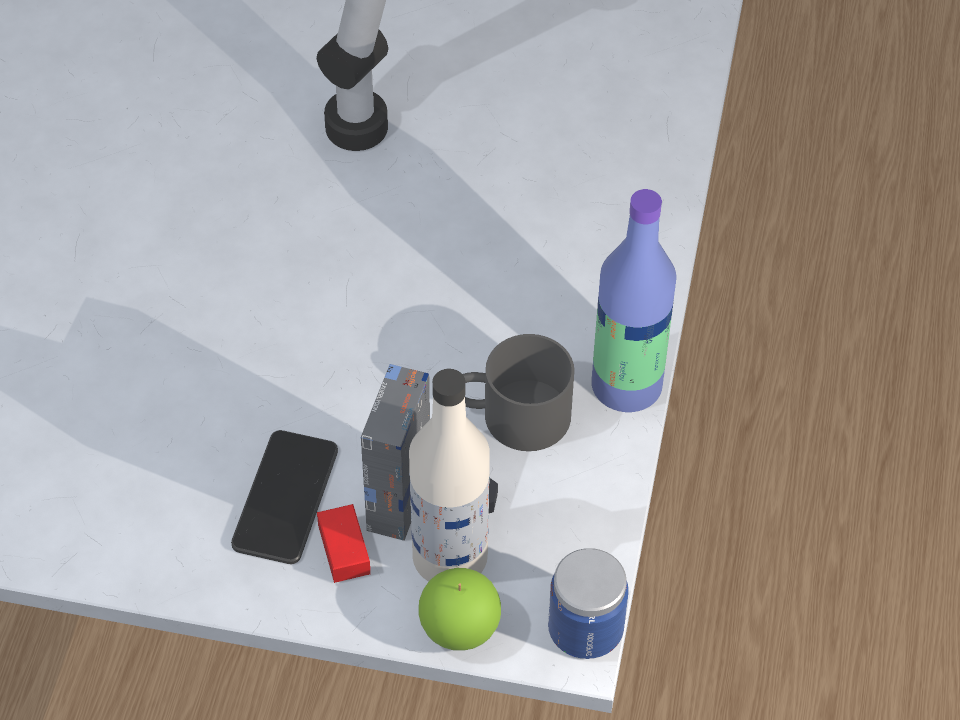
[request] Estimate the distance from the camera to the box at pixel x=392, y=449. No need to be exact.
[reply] About 7 feet
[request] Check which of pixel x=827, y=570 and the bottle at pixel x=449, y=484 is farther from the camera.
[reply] Pixel x=827, y=570
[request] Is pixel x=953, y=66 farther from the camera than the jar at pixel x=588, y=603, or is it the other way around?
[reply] Pixel x=953, y=66
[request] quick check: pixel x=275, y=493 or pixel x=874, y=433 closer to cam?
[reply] Pixel x=275, y=493
